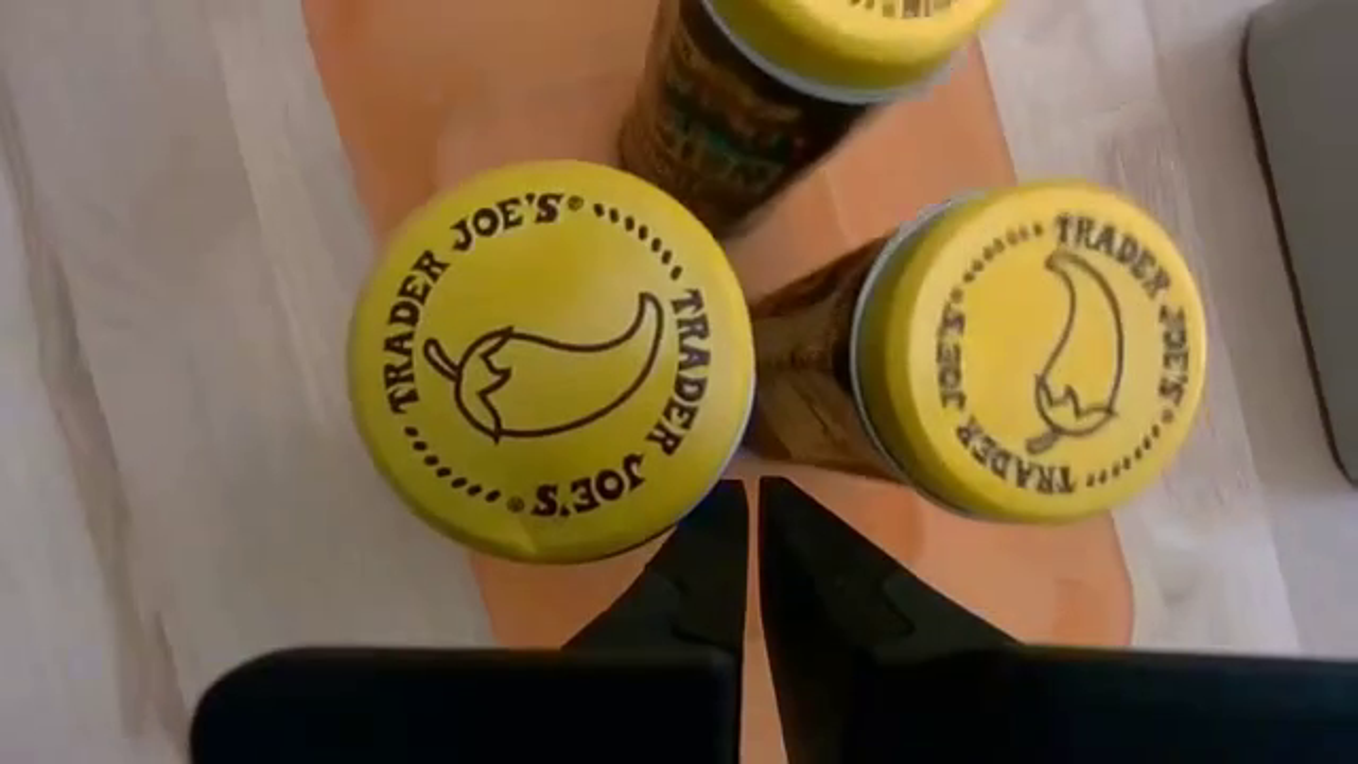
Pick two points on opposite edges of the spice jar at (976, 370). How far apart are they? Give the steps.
Actual size ≈ 4.3 cm
Endpoints: (976, 198), (976, 516)
Size in pixels = 516 - 198 = 318 px
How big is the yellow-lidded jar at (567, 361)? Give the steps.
Actual size ≈ 4.4 cm
Endpoints: (351, 361), (752, 361)
Size in pixels = 752 - 351 = 401 px
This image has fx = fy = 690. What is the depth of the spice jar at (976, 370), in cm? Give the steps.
Distance from the camera = focal length * actual size / size in pixels = 690 * 4.3 / 318 = 9.3 cm
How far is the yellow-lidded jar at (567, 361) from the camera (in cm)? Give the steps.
Distance from the camera = focal length * actual size / size in pixels = 690 * 4.4 / 401 = 7.6 cm
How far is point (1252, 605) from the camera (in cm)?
23.1
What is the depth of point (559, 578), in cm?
18.8
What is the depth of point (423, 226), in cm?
7.6
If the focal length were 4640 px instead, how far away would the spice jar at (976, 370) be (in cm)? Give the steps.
Distance from the camera = focal length * actual size / size in pixels = 4640 * 4.3 / 318 = 62.7 cm
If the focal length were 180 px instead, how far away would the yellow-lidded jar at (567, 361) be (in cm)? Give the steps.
Distance from the camera = focal length * actual size / size in pixels = 180 * 4.4 / 401 = 2.0 cm
